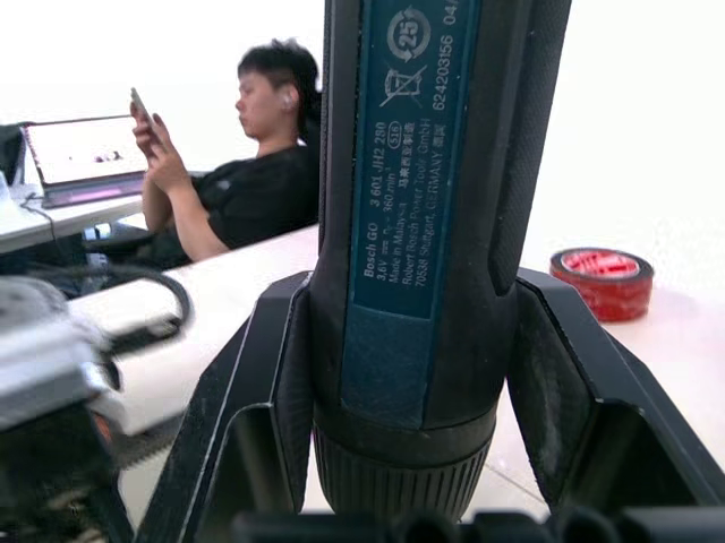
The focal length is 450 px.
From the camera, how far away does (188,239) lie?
96.1 centimetres

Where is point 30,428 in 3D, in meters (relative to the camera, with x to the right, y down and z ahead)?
(-0.094, 0.044, 0.124)

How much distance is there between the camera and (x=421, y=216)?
6.3 centimetres

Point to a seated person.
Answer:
[255, 188]

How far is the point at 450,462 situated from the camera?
0.079 m

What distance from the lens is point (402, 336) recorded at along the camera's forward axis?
70 mm

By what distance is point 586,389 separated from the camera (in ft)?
0.193

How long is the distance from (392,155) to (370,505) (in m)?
0.066

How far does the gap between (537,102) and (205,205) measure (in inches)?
40.02

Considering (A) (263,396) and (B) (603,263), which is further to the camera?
(B) (603,263)

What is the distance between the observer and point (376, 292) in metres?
0.069

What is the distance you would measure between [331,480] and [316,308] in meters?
0.038

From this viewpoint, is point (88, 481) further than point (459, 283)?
Yes

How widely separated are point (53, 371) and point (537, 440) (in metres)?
0.121

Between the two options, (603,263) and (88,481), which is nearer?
(88,481)

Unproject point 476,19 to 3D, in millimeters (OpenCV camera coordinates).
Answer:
(14, -32, 56)

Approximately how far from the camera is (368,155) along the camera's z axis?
6.3 centimetres

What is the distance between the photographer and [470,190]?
0.062 meters
